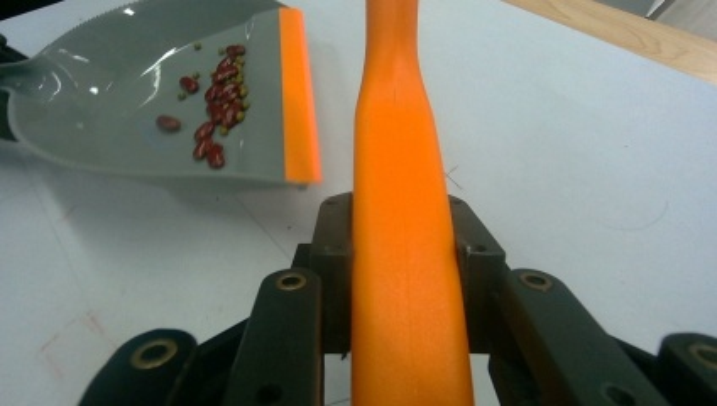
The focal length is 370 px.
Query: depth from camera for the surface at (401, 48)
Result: about 11.7 cm
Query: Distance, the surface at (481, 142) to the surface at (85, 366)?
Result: about 24.4 cm
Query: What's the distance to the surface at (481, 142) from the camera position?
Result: about 23.6 cm
